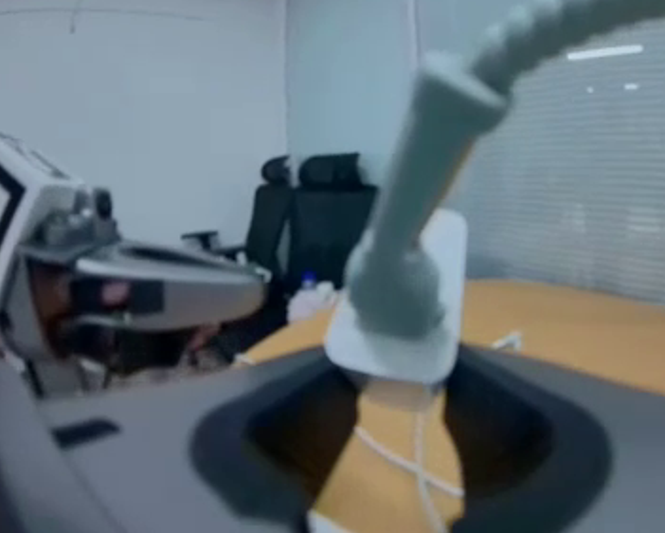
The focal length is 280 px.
<question>How much more distant from the viewpoint is the spot at pixel (218, 209) than the spot at pixel (607, 57)?</question>
<answer>1461mm</answer>
<question>What is the depth value of the spot at pixel (258, 52)?</question>
<answer>1627mm</answer>
<question>Let me check the distance from the spot at pixel (351, 78) to the spot at pixel (226, 241).</question>
<answer>1290mm</answer>
<question>Please tell me whether the spot at pixel (620, 145) or the spot at pixel (351, 78) is farther from the camera.</question>
<answer>the spot at pixel (351, 78)</answer>
<question>i need the depth for the spot at pixel (226, 241)</question>
<answer>1901mm</answer>
<question>What's the depth of the spot at pixel (406, 2) in this frame?</question>
<answer>772mm</answer>
<question>I'd like to know the distance between the spot at pixel (406, 2) and the spot at pixel (258, 52).</question>
<answer>1250mm</answer>
